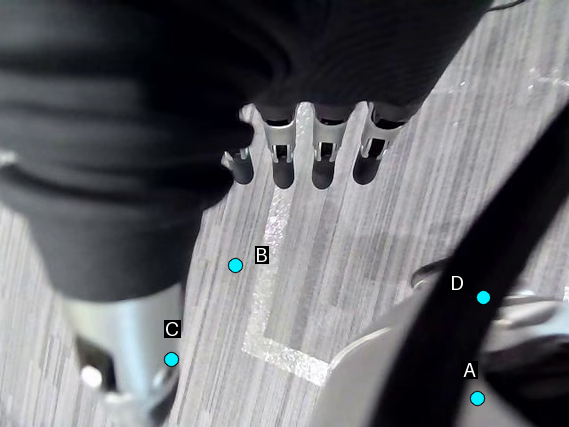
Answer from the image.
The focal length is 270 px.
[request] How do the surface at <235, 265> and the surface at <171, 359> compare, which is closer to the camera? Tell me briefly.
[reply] That's the surface at <171, 359>.
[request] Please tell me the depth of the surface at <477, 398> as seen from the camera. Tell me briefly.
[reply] I'd say 86 millimetres.
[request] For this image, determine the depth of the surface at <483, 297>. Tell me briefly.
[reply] 70 millimetres, roughly.
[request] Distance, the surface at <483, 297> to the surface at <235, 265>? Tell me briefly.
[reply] Around 596 millimetres, point to point.
